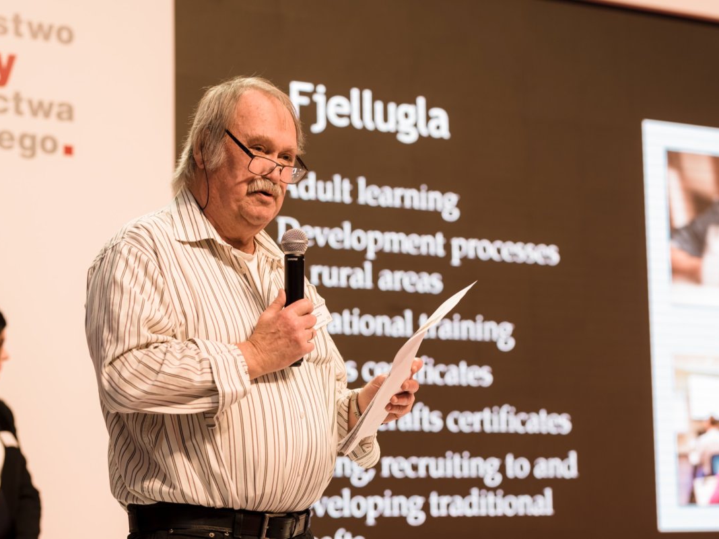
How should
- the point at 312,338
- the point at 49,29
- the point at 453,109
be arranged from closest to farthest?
the point at 312,338 < the point at 49,29 < the point at 453,109

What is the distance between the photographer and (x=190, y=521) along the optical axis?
177 cm

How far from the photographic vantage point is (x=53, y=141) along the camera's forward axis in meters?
3.34

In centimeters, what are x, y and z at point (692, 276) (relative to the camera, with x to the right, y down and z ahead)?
(158, 4, 444)

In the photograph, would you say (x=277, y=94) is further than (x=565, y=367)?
No

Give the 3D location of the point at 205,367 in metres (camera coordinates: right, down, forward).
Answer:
(-0.28, 0.18, 1.71)

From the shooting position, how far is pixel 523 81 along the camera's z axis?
4.28 m

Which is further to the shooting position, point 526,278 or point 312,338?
point 526,278

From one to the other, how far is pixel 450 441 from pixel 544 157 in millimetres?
1360

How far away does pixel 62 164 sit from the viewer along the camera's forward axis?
3346 millimetres

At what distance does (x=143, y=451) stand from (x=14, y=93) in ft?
6.35

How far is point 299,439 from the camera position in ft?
6.24

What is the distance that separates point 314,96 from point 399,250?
28.5 inches

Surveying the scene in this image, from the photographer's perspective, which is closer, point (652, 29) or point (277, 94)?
point (277, 94)

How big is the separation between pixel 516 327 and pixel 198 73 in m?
1.71

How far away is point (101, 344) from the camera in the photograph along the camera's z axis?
69.0 inches

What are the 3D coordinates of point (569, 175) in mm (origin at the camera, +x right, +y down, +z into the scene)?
(971, -435, 4307)

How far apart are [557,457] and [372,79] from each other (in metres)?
1.82

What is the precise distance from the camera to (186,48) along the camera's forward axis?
3.62 meters

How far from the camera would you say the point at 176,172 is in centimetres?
219

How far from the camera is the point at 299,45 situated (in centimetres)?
384

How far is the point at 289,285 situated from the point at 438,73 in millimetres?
2496

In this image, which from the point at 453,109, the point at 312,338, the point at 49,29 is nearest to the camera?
the point at 312,338
